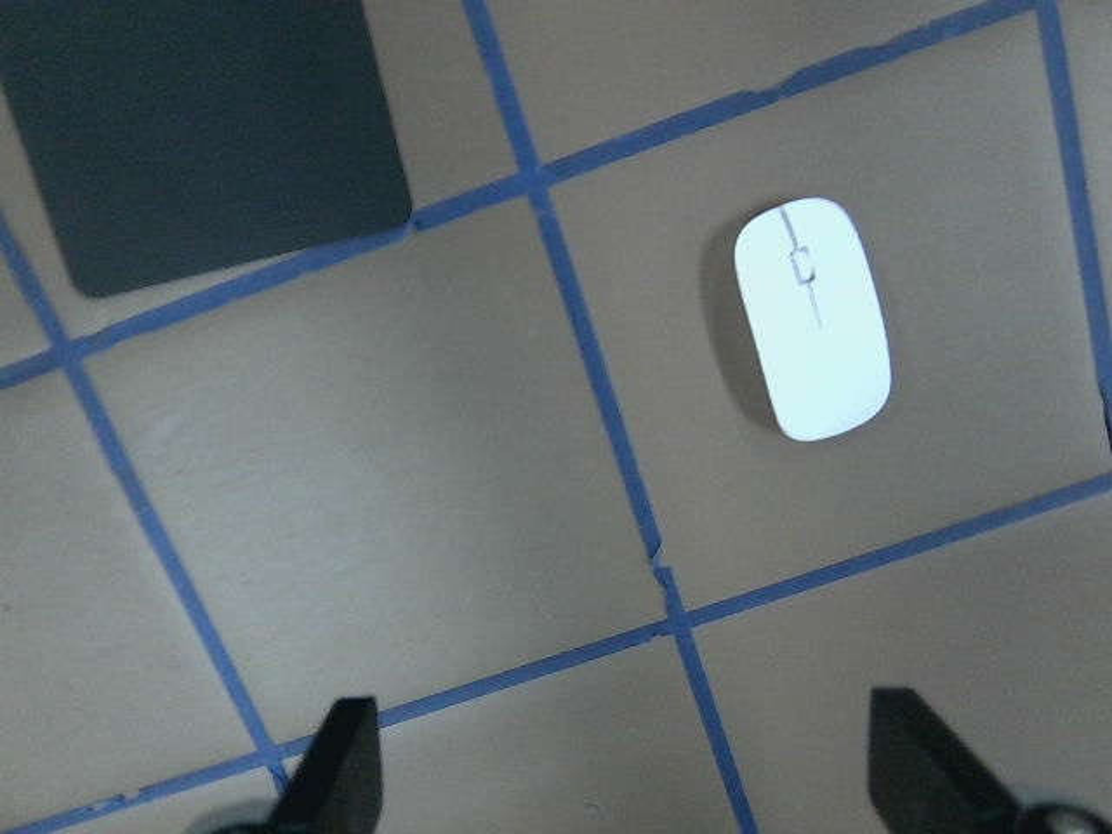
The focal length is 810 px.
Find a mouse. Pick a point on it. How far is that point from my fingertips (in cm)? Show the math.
Where the fingertips would meet: at (618, 708), depth: about 16.0 cm
Mouse: at (805, 277), depth: about 36.4 cm
Forward = object depth - fingertip depth = 36.4 - 16.0 = 20.4 cm
Right of the fingertips: about 9.9 cm
Down from the fingertips: about -12.1 cm
Straight-line distance = sqrt(forward^2 + right^2 + down^2) = sqrt(20.4^2 + 9.9^2 + (-12.1)^2) = 25.7 cm
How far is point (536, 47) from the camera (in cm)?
35.6
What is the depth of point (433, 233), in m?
0.376
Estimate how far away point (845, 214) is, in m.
0.377
